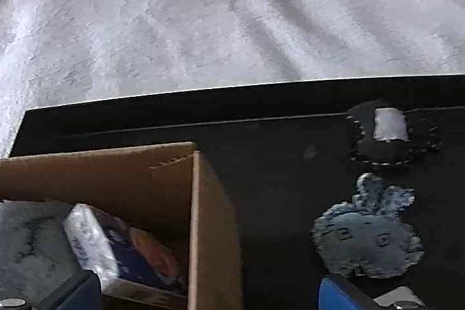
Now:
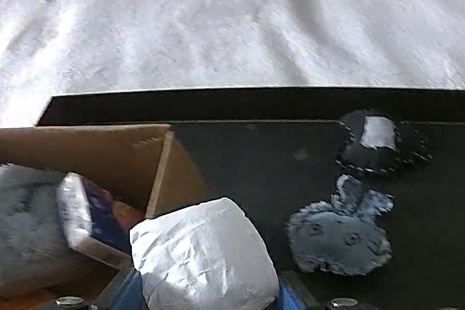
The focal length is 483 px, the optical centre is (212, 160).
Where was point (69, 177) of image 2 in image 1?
[78, 210]
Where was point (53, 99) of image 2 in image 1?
[27, 114]
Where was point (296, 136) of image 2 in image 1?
[302, 134]
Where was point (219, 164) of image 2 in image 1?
[224, 170]
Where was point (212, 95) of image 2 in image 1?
[209, 96]
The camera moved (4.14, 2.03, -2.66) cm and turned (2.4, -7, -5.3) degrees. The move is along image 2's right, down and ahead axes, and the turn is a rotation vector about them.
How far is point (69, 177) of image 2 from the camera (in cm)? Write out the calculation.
In image 1: (78, 210)
Lens distortion: small
Corrected for the turn = (78, 210) rotated by (-2.4, 7, 5.3) degrees = (134, 219)
Parallax in x = 134 − 69 = 65 px
Pixels from centre = 134 − 212 = -78 px
Depth = (focal length × move right − pixels from centre × move ahead) ÷ parallax = (483 × 4.14 − (-78) × (-2.66)) ÷ 65 = (1999.62 − 207.48) ÷ 65 = 1792.14 ÷ 65 = 27.6 cm
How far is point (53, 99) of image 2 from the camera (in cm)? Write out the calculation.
In image 1: (27, 114)
Lens distortion: too large to triangulate
Depth by eye ≈ 39.3 cm
